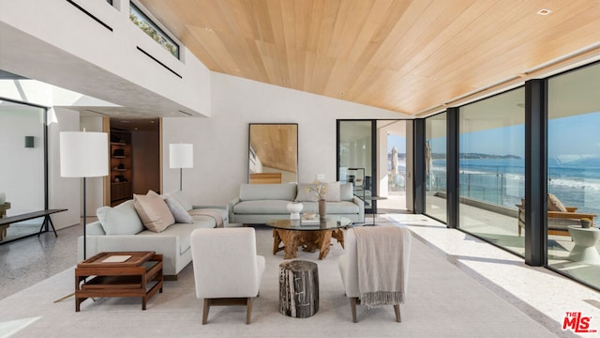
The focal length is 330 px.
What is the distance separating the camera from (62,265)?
4.30 metres

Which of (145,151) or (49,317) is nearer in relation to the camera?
(49,317)

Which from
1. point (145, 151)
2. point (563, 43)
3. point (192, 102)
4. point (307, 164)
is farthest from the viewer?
point (145, 151)

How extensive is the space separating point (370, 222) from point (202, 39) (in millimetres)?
4749

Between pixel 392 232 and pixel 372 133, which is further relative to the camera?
pixel 372 133

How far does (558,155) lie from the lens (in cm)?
379

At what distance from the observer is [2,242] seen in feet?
17.6

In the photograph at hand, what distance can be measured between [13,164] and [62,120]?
1.22 metres

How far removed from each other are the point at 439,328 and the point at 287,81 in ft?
18.7

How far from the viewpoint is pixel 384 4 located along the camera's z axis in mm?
2975

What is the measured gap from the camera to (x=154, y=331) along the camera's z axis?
261 cm

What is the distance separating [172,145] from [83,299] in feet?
11.2

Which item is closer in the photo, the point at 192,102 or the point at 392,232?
the point at 392,232

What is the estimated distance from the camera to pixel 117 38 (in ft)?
13.1

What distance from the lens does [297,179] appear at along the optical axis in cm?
788

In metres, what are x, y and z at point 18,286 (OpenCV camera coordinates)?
(-3.01, 1.26, 3.56)

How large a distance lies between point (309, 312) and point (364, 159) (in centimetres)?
560

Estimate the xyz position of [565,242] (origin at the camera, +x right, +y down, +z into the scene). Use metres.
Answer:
(2.97, 0.82, 3.71)

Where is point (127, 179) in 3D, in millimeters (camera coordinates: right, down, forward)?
(-5909, 368, 11375)

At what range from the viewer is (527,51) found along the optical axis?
10.9ft

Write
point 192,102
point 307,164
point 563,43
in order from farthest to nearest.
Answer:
point 307,164
point 192,102
point 563,43

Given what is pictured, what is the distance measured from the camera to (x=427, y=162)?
7.68 metres

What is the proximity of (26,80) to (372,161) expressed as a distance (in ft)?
23.1
